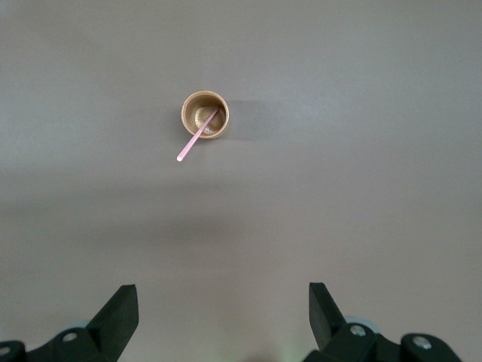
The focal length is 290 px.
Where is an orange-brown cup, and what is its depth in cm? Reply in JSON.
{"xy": [201, 103], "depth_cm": 57.0}
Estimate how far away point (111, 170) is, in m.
0.635
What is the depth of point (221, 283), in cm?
67.5
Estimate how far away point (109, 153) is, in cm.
62.9
